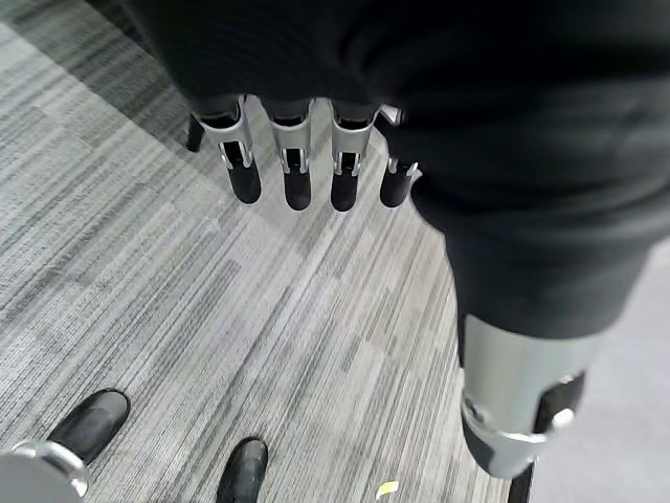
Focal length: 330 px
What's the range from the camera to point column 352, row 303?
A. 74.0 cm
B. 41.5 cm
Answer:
A.
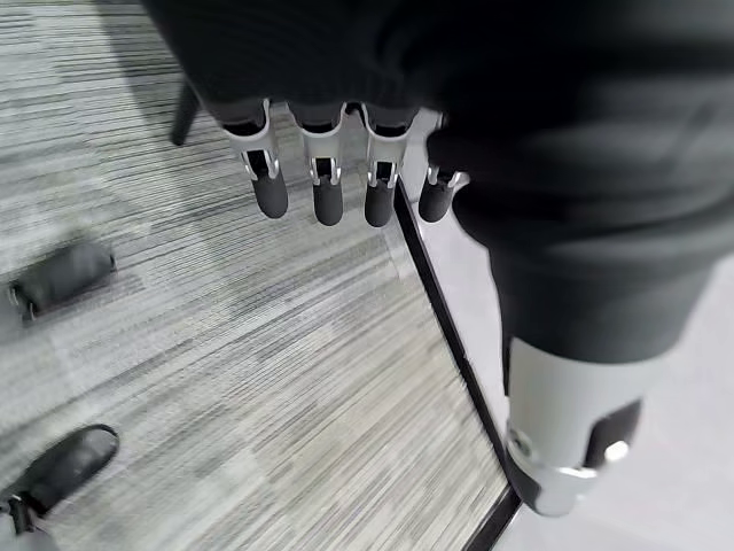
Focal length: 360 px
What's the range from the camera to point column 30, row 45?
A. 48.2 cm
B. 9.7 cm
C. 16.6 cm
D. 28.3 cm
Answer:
A.
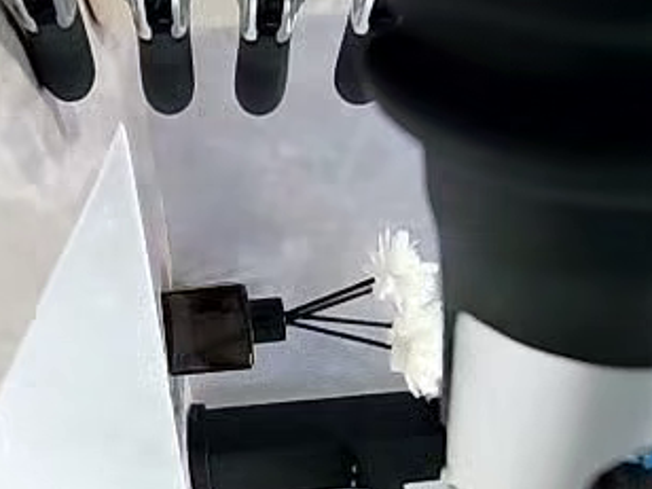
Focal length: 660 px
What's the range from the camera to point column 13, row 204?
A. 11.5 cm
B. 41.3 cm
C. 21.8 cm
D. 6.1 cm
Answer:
A.
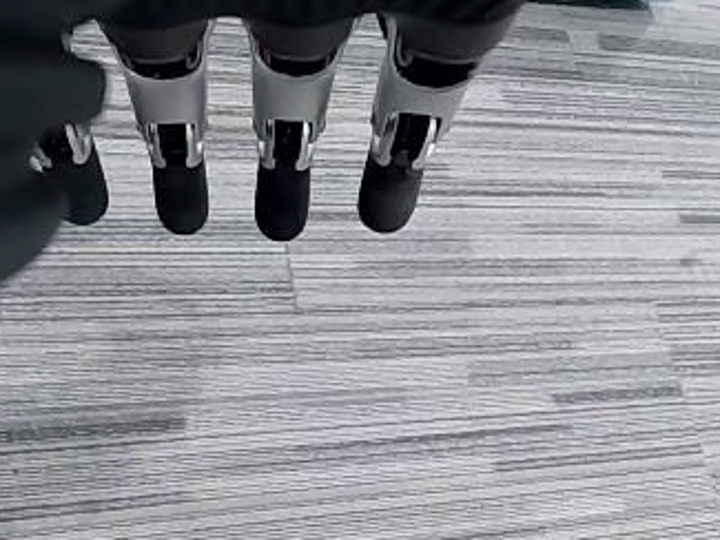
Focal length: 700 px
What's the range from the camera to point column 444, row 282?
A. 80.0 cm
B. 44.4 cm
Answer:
A.
